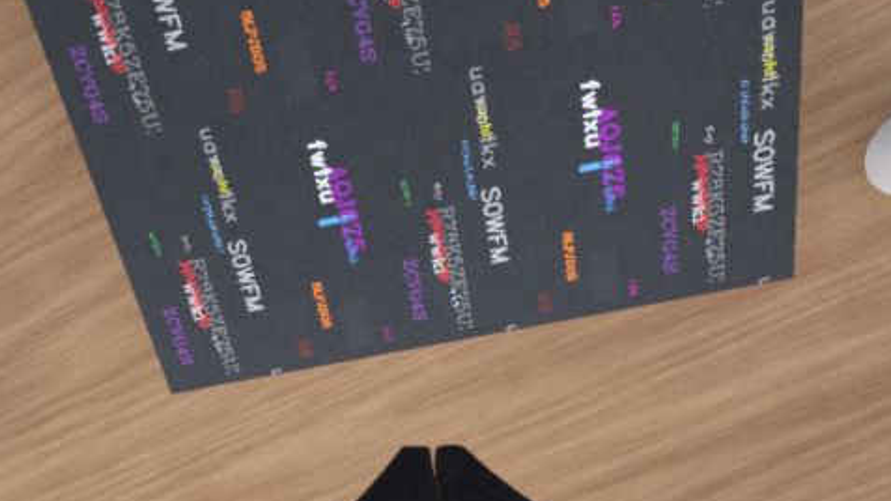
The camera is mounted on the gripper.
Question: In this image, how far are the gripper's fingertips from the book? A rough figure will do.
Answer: 12 cm.

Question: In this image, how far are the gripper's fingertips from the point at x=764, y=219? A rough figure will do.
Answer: 16 cm.

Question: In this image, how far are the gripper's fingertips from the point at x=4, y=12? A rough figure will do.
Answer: 20 cm.

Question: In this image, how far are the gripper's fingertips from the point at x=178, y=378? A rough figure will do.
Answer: 14 cm.

